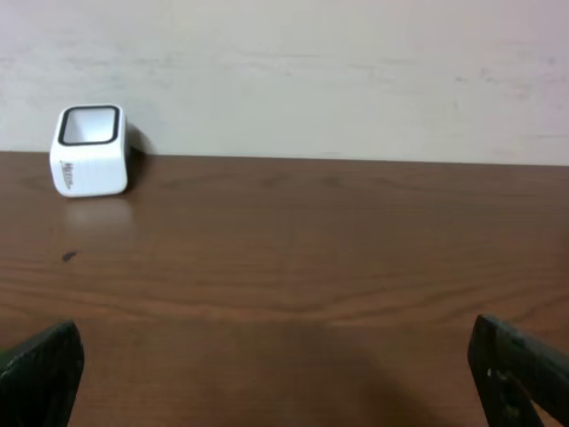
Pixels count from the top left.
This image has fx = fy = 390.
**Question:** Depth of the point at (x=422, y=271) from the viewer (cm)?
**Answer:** 38.1 cm

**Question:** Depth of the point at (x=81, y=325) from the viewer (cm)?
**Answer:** 30.4 cm

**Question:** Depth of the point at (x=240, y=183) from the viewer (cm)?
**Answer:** 52.9 cm

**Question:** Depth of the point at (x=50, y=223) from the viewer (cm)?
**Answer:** 42.7 cm

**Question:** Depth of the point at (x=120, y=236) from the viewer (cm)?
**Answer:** 41.3 cm

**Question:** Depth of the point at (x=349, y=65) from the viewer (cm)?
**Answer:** 54.5 cm

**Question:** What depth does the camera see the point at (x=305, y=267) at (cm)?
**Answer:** 37.9 cm

